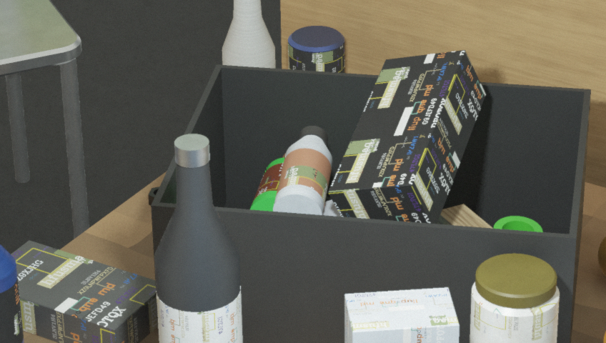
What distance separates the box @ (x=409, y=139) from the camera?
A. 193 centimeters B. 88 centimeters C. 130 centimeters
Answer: A
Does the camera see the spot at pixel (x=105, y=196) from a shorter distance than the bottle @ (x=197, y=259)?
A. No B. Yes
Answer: A
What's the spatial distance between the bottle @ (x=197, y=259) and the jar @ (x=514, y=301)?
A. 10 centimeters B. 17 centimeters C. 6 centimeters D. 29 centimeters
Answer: D
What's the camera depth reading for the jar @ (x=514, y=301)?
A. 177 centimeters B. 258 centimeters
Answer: A
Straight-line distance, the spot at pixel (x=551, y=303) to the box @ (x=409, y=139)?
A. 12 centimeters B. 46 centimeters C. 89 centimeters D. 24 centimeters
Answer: D
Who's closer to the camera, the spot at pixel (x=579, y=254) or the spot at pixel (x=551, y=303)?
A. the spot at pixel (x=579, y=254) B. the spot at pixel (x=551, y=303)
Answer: B
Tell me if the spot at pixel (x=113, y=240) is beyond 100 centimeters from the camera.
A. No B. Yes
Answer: B
